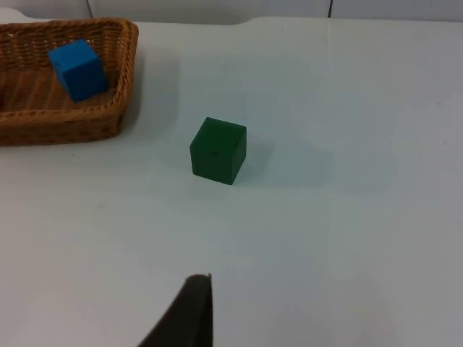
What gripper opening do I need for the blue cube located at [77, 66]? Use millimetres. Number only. 56
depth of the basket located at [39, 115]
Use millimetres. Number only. 484
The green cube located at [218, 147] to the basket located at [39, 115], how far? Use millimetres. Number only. 199
